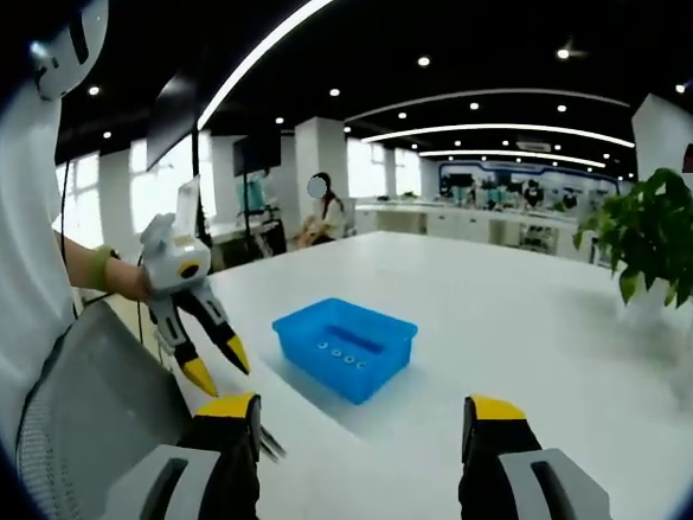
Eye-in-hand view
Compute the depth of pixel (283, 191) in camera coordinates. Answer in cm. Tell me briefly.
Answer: From where the picture was taken, pixel (283, 191) is about 472.4 centimeters away.
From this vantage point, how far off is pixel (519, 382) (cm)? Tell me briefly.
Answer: Pixel (519, 382) lies at roughly 23.3 centimeters from the camera.
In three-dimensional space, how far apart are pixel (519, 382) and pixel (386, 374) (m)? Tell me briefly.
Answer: A string stretched from pixel (519, 382) to pixel (386, 374) would measure 0.176 meters.
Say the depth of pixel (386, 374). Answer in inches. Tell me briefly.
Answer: Along the camera's viewing axis, pixel (386, 374) is 10.6 inches out.
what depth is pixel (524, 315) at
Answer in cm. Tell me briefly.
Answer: Pixel (524, 315) lies at roughly 38.8 centimeters from the camera.
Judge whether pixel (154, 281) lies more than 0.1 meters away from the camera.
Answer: yes
